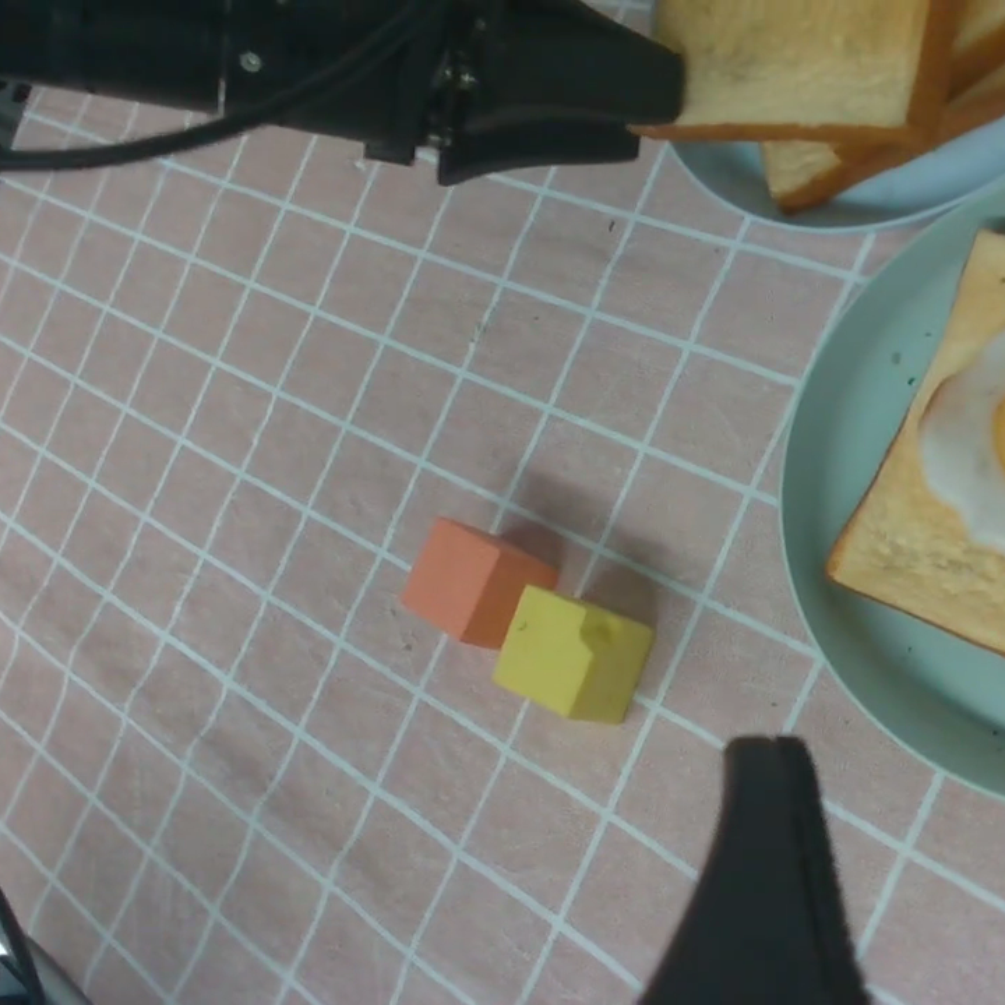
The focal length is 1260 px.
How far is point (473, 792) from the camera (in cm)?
45.9
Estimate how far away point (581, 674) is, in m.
0.406
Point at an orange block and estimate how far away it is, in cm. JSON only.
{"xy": [473, 574], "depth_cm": 43.6}
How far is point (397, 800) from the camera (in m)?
0.477
